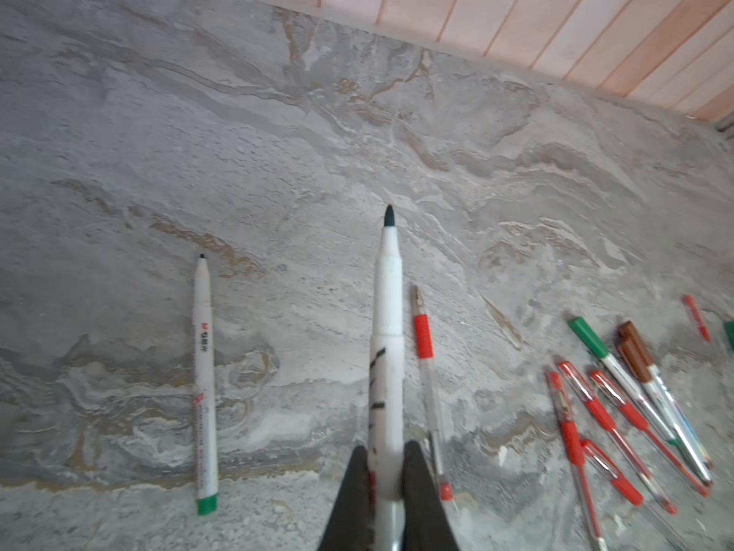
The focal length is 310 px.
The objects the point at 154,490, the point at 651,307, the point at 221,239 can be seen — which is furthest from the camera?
the point at 651,307

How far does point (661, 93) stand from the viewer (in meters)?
0.484

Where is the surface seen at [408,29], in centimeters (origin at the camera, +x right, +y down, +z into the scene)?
(4.9, -26.3, 36.1)

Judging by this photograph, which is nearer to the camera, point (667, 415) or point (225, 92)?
point (225, 92)

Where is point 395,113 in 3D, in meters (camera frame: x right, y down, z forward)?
(0.028, -0.140, 0.290)

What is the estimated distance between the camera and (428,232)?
10.24 inches

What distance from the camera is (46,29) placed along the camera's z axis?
220 millimetres

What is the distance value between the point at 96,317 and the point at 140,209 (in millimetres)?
64

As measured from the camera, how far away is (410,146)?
0.930 feet

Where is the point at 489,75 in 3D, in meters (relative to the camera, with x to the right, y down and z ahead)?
(0.142, -0.215, 0.353)

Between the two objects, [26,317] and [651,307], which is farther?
[651,307]

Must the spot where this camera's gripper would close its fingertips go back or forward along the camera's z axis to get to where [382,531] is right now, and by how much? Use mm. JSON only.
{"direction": "back", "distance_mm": 20}

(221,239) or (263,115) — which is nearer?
(221,239)

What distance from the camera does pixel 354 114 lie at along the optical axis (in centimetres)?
27.5

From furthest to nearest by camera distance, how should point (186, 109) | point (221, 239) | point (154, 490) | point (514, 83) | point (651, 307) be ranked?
point (514, 83) > point (651, 307) > point (186, 109) > point (221, 239) > point (154, 490)

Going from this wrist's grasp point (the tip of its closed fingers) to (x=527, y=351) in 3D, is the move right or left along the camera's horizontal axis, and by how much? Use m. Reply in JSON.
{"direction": "right", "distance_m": 0.132}

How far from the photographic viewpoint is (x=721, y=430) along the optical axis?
295 mm

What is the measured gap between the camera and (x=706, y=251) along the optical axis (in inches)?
15.26

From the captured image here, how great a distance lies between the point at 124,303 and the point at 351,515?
7.11 inches

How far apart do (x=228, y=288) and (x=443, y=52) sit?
324mm

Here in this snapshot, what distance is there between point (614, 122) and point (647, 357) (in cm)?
30.7

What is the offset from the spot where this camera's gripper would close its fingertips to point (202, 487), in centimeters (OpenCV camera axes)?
(-8.7, 4.6, 6.6)

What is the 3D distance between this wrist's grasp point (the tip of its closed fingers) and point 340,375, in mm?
113

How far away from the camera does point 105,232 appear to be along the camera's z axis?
0.192 meters

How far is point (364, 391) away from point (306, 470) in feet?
0.178

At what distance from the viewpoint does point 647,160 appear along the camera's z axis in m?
0.408

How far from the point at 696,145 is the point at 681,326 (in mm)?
338
